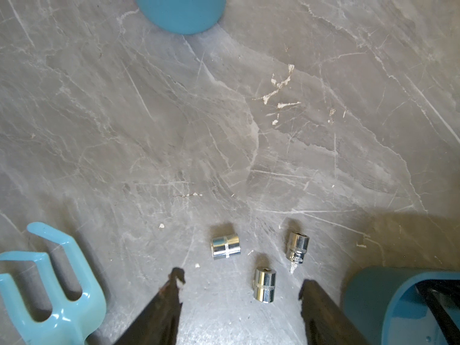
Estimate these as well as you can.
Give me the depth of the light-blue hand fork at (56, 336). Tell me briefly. Looking through the camera, the light-blue hand fork at (56, 336) is about 16.5 centimeters away.
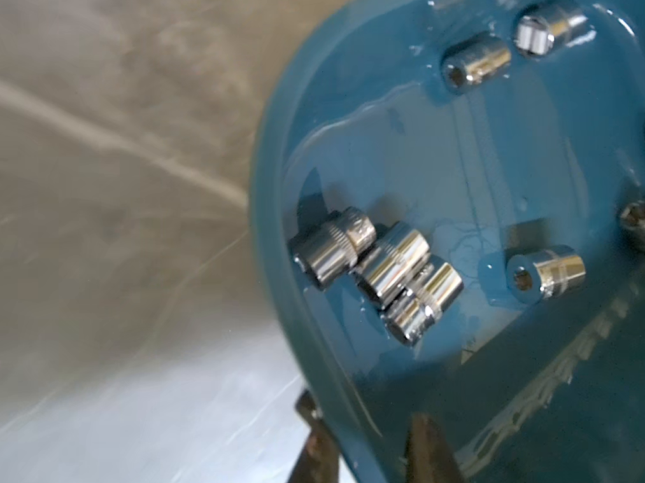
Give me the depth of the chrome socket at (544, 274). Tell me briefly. Looking through the camera, the chrome socket at (544, 274) is about 16.8 centimeters away.
